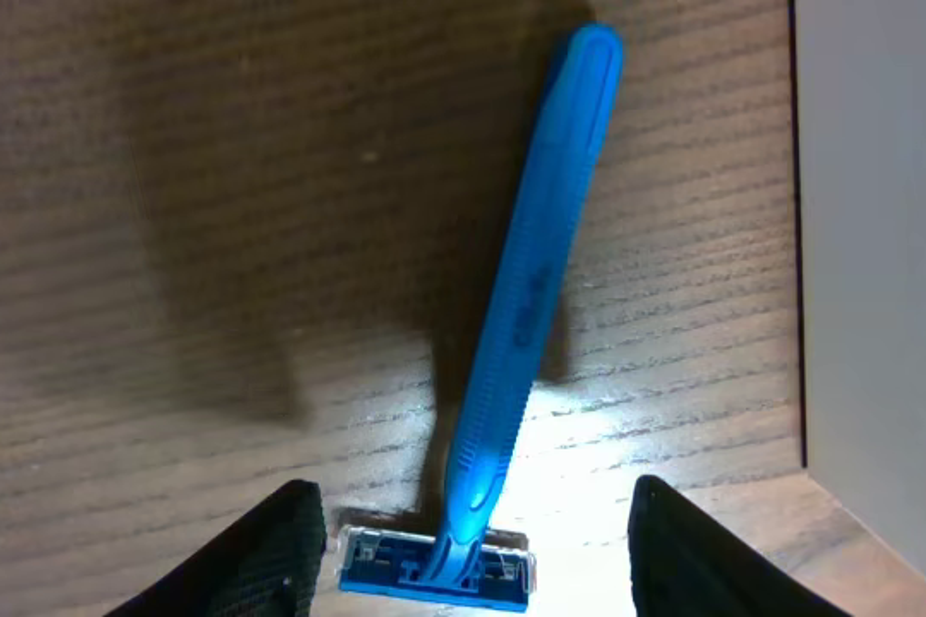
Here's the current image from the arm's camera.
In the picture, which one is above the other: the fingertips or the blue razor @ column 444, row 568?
The fingertips
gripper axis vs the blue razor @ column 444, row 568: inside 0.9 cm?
No
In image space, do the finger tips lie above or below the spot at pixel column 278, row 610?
Above
